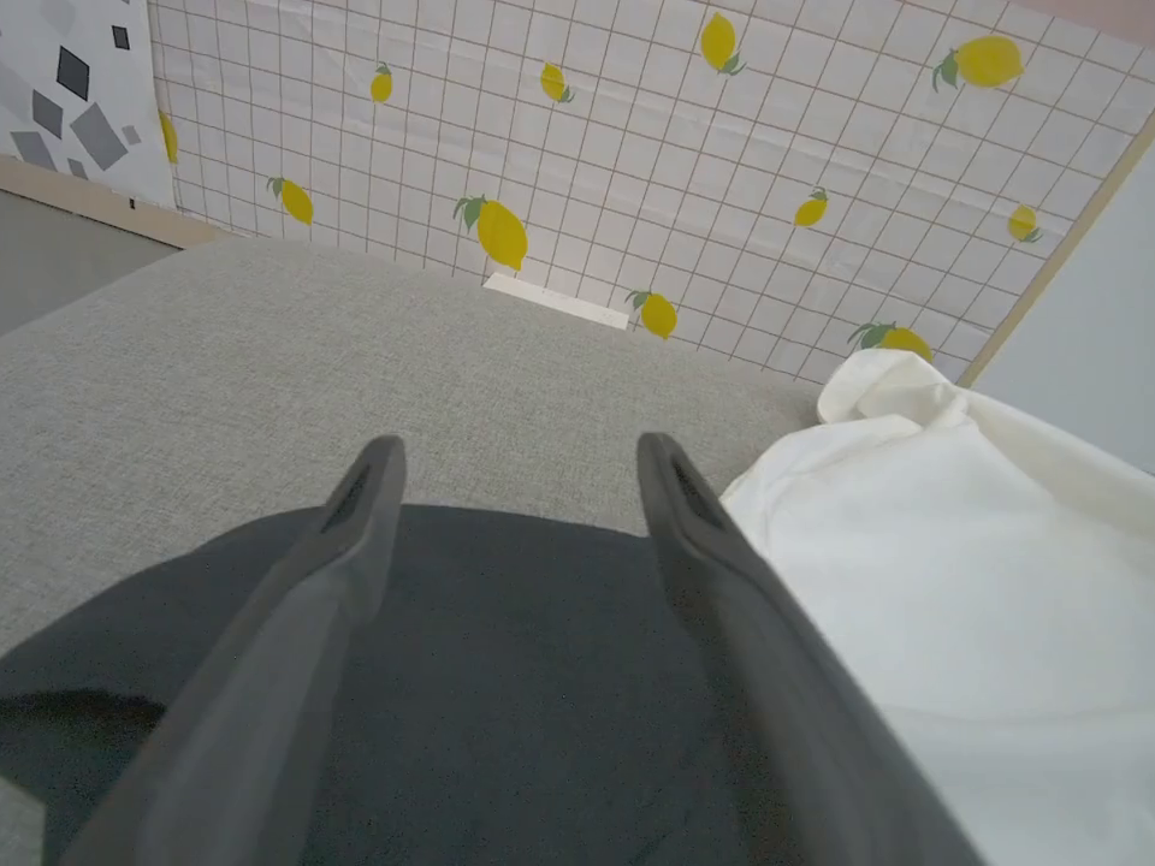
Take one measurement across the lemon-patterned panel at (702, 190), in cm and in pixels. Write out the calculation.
Physical size ~ 121.0 cm
Opposite edges: (176, 190), (1100, 190)
Size in the image = 1100 - 176 = 924 px
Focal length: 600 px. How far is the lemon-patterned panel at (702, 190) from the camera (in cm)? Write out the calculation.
Distance from the camera = focal length * physical size / size in the image = 600 * 121.0 / 924 = 78.6 cm
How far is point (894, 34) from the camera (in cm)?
59.2
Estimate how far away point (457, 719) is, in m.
0.152
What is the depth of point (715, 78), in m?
0.662
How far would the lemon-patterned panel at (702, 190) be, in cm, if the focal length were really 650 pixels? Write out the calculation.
Distance from the camera = focal length * physical size / size in the image = 650 * 121.0 / 924 = 85.1 cm
